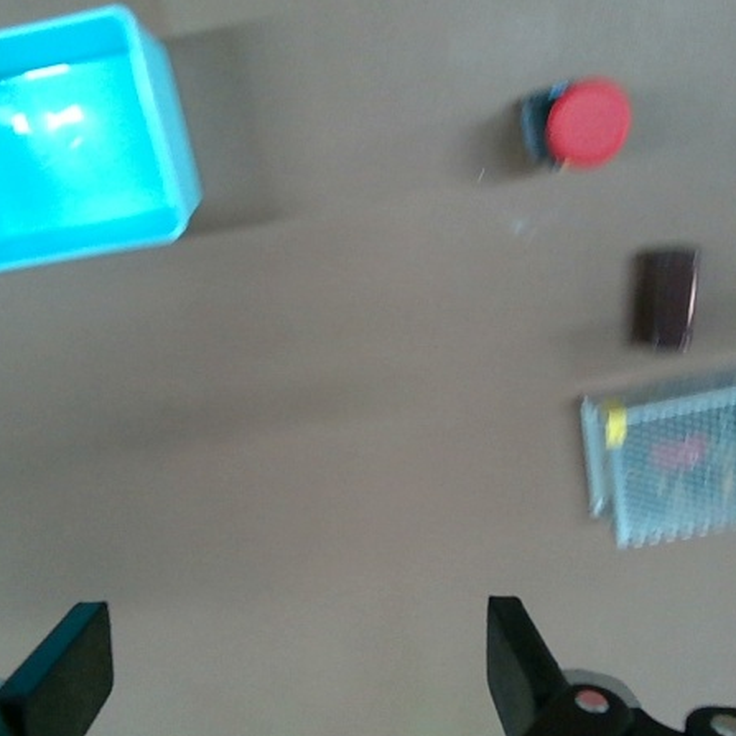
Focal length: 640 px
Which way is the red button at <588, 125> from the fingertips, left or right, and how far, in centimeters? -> Right: 12.7 cm
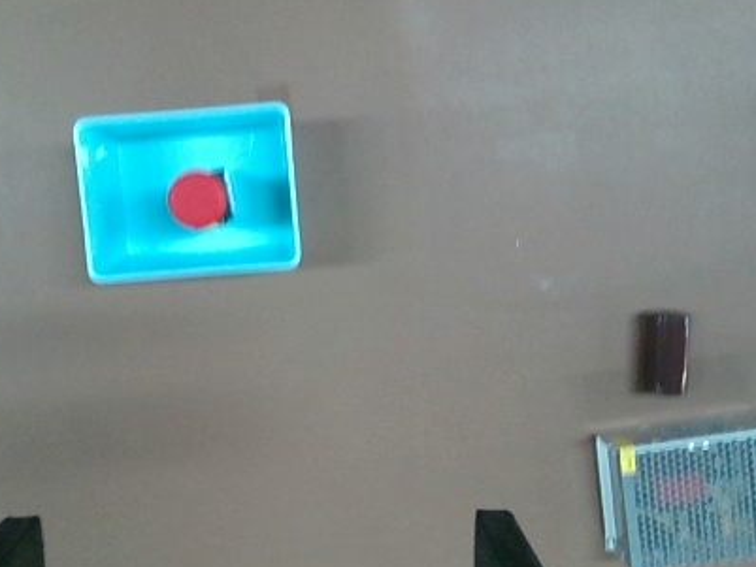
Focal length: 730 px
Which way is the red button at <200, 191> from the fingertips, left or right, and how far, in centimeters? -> Left: 6.2 cm
